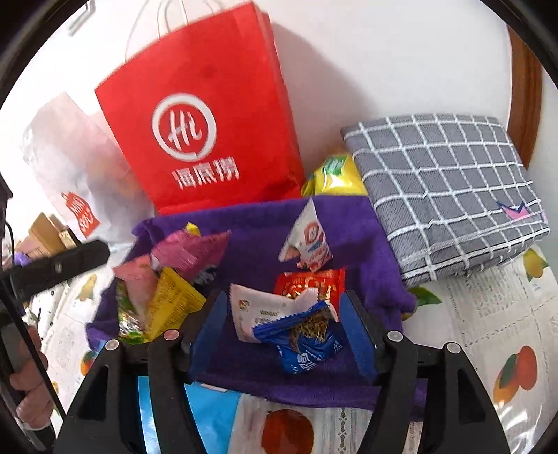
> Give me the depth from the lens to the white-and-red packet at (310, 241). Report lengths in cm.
Somewhere near 13.3 cm.
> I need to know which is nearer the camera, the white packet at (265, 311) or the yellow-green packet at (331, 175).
Closer: the white packet
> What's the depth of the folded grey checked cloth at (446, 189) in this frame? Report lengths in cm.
20.4 cm or so.
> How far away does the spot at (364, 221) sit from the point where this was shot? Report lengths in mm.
Its depth is about 214 mm.
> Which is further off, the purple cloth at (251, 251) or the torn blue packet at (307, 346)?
I'd go with the purple cloth.
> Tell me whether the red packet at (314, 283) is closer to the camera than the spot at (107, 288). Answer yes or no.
yes
